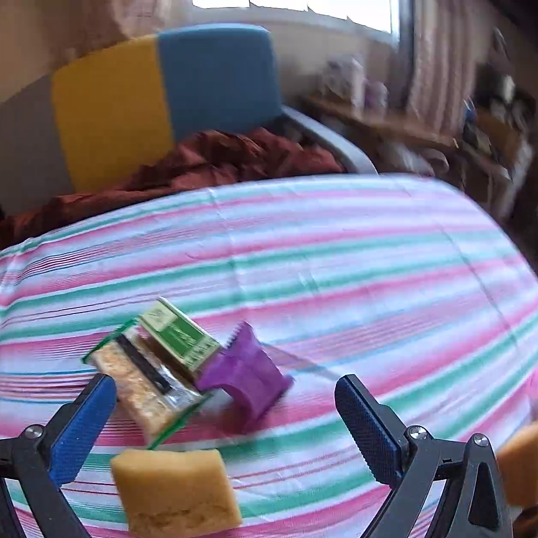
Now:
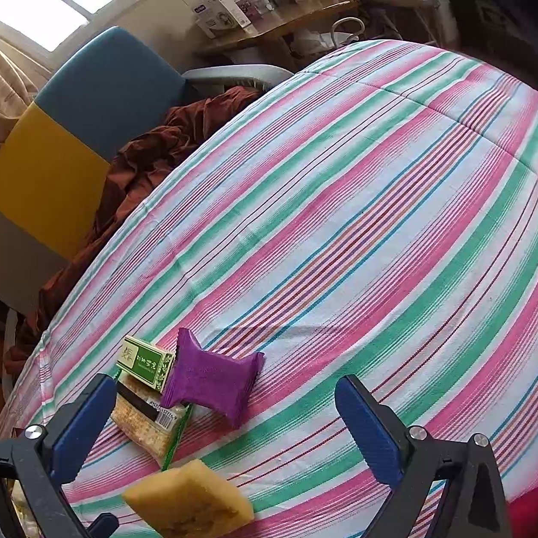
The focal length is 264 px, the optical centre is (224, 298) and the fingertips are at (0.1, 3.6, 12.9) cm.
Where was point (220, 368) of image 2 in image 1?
[270, 373]
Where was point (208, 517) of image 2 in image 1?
[204, 512]
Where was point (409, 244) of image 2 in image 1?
[422, 353]
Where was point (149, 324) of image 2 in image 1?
[178, 299]
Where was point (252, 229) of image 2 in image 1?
[314, 277]
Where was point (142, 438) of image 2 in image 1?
[139, 406]
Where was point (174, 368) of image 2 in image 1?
[222, 354]
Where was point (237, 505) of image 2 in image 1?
[233, 506]
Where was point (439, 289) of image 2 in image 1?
[432, 390]
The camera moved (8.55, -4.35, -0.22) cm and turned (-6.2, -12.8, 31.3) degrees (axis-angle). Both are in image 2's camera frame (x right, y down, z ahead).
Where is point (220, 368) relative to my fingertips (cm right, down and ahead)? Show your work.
In image 1: (270, 373)
Lens distortion: small
Corrected for the turn = (270, 373) rotated by (6.2, 12.8, -31.3) degrees = (358, 296)
Disparity in x = 358 - 220 = 138 px
Pixels from centre = 358 - 224 = 134 px
Depth = (focal length * move right - pixels from centre * move ahead) / disparity = (264 * 8.55 - 134 * (-0.22)) / 138 = (2257.2 - (-29.48)) / 138 = 2286.68 / 138 = 16.6 cm
Right of the camera = (x - centre x) * depth / focal length = (220 - 224) * 16.6 / 264 = -0.3 cm
Down from the camera = (y - centre y) * depth / focal length = (368 - 298) * 16.6 / 264 = 4.4 cm
From the fingertips = (right, down, depth) - fingertips = (-0.3, 4.4, 16.6) - (0.1, 3.6, 12.9) = (-0.4, 0.8, 3.7) cm
Is that point where the fingertips would close? no
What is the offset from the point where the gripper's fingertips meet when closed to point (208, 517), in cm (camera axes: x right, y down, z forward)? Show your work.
In image 1: (204, 512)
Lens distortion: too large to triangulate
Depth by eye ~ 12.0 cm
Right of the camera ~ -1.0 cm
Down from the camera ~ 13.5 cm
From the fingertips = (right, down, depth) - fingertips = (-1.0, 13.5, 12.0) - (0.1, 3.6, 12.9) = (-1.1, 9.9, -0.9) cm
Is that point where the fingertips would close? no
